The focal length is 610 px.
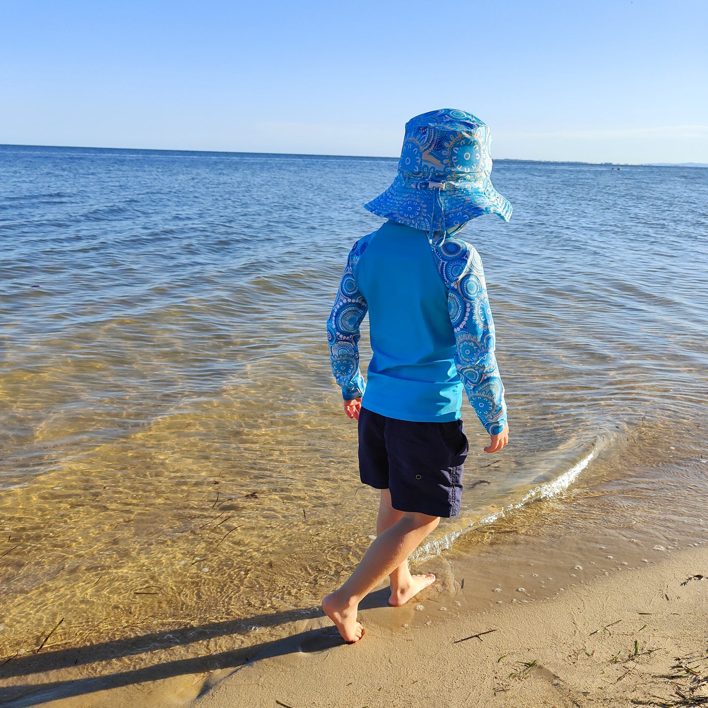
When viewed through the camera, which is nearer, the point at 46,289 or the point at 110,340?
the point at 110,340

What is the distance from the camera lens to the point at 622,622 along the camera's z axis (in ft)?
8.00

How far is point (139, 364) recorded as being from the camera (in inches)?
227

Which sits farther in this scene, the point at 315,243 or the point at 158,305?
the point at 315,243

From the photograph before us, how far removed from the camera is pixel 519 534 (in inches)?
126

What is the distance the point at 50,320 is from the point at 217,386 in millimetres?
2842

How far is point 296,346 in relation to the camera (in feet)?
21.1

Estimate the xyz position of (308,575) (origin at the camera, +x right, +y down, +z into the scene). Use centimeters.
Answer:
(-22, 105, 290)

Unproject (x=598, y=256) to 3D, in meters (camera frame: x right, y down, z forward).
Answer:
(5.19, -2.07, 12.94)

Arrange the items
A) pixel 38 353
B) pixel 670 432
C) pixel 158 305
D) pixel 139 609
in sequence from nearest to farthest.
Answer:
pixel 139 609, pixel 670 432, pixel 38 353, pixel 158 305

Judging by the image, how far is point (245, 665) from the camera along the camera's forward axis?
229 centimetres

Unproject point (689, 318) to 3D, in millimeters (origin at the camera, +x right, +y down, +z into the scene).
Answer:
(4295, -452, 7816)

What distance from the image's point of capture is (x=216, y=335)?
6.75 m

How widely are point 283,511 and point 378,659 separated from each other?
131cm

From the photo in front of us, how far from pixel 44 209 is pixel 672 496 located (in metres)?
18.0

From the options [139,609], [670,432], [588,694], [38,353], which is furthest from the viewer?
[38,353]

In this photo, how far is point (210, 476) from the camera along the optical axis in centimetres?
387

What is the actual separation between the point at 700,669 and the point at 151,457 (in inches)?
128

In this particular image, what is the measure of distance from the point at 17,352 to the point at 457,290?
17.2ft

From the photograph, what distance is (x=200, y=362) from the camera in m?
5.92

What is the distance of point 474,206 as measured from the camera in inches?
79.1

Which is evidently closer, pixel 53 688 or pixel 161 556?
pixel 53 688

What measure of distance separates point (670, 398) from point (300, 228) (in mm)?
12699
